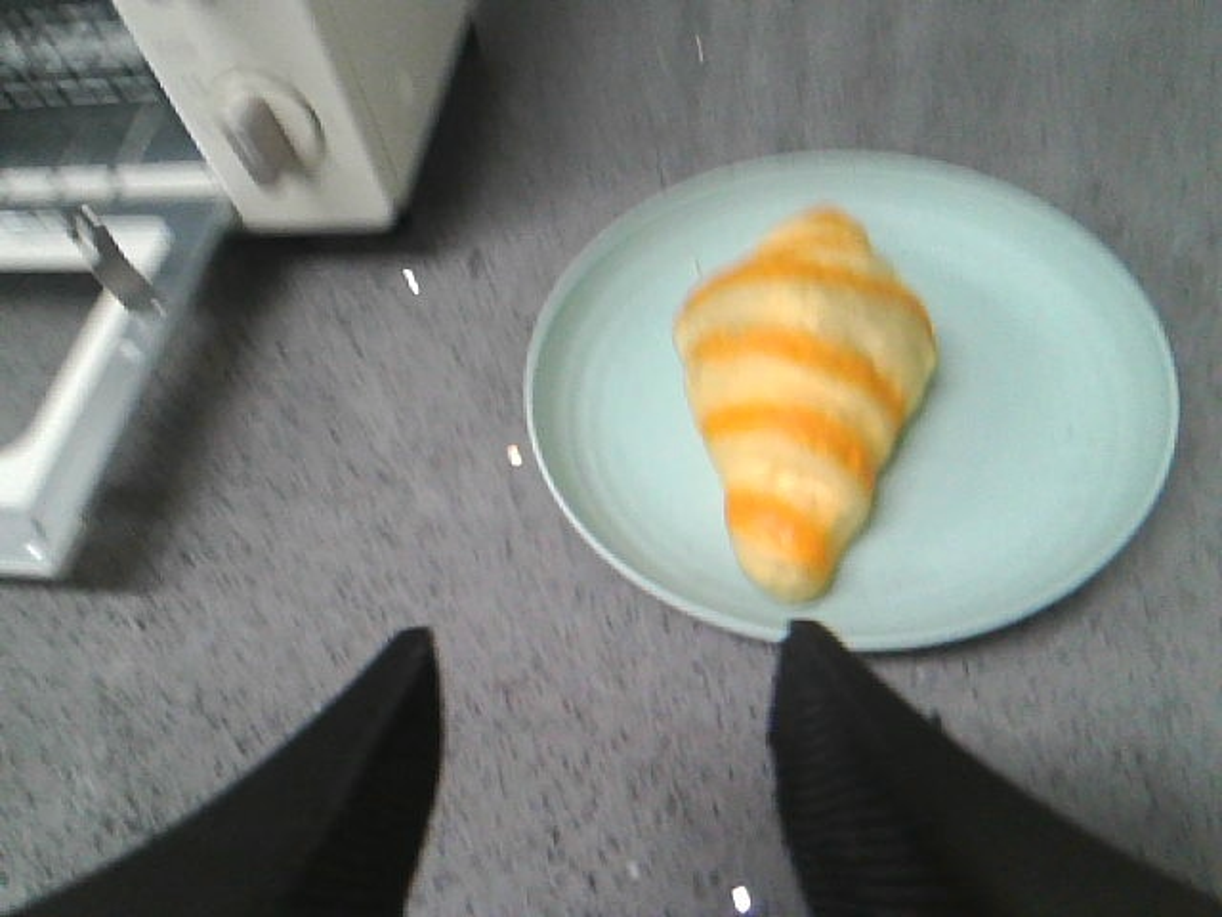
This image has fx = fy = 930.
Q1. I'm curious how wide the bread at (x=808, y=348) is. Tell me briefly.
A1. Maybe 78mm.

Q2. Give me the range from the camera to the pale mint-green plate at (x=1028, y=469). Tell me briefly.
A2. The pale mint-green plate at (x=1028, y=469) sits about 300mm away.

